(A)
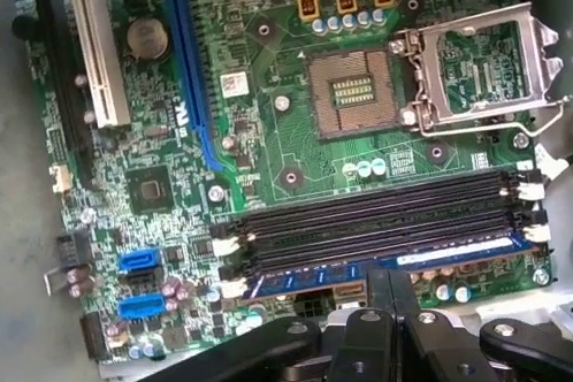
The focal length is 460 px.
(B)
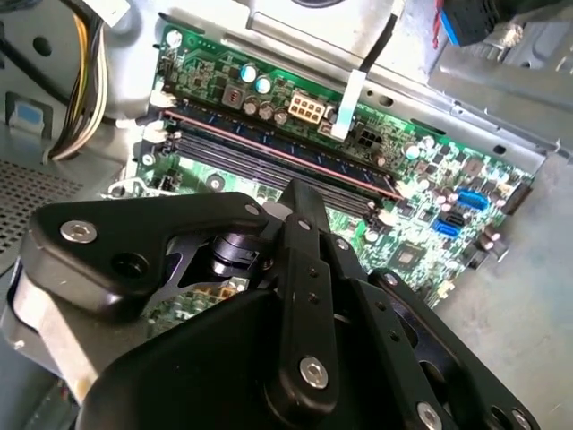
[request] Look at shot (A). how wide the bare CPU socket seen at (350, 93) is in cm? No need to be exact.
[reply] 4
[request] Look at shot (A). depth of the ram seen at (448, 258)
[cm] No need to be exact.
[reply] 21
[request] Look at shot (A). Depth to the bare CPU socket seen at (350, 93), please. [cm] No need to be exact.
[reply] 23
